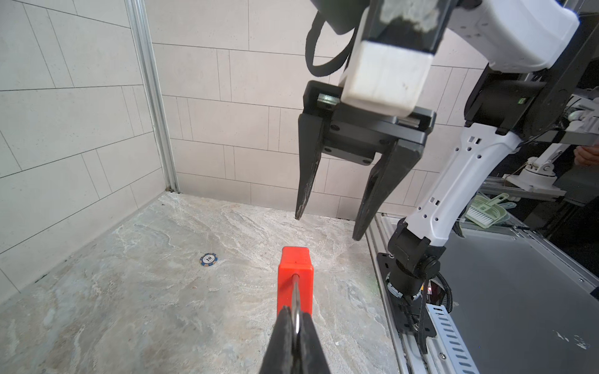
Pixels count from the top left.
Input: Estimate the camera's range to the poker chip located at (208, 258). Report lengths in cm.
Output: 51.7 cm
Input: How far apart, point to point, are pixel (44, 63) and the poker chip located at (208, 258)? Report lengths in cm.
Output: 50.2 cm
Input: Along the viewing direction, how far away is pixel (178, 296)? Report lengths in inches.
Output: 17.0 in
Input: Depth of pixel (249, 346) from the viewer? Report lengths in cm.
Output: 36.1 cm
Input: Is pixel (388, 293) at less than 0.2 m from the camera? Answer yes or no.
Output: no
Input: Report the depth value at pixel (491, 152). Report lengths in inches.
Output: 12.2 in
